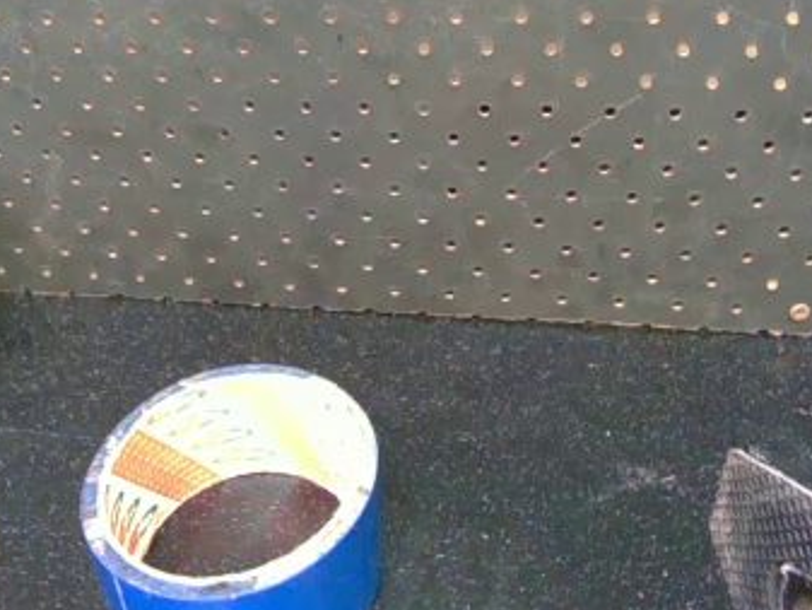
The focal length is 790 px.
Query: In the picture, is moving to the tape roll from the centre a move away from or towards the right edge?
Options: towards | away from
Result: away from
Query: With x increasing rightward, is the step dx from the pegboard at 642,51 to the image centre positive?
Options: no | yes
Result: no
Query: After spinning the image a full circle, would the pegboard at 642,51 lie right or left of centre?
Options: right | left
Result: right
